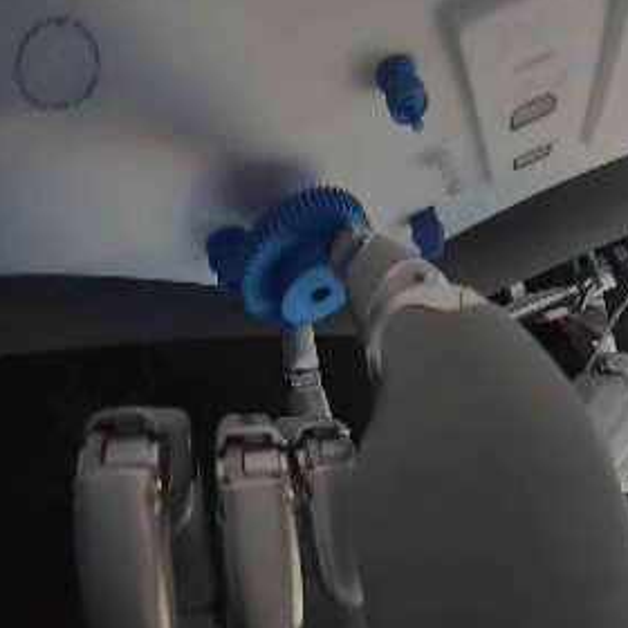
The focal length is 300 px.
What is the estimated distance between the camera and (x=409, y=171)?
0.152m

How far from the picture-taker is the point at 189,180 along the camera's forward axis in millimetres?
115

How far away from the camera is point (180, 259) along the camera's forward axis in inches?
6.17

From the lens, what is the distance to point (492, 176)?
0.528 ft

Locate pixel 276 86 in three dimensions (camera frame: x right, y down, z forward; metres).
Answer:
(-0.014, -0.060, 0.093)

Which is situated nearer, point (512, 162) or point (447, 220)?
point (512, 162)

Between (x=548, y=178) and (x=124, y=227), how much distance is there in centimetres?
25.2

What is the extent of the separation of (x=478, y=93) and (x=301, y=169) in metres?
0.079

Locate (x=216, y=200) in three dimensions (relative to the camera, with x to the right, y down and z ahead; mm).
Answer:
(-44, -40, 131)

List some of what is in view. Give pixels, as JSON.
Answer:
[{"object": "blue gear", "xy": [308, 256]}]

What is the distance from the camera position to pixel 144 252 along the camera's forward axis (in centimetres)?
13.9

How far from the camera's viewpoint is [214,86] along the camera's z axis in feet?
0.281

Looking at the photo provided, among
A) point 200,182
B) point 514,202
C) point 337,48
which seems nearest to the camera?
point 337,48

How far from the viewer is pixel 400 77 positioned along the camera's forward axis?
9.3cm

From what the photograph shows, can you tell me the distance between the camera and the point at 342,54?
0.288 ft

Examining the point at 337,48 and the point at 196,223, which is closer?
the point at 337,48

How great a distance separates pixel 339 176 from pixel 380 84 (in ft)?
0.156

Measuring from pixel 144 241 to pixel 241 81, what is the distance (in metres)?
0.076
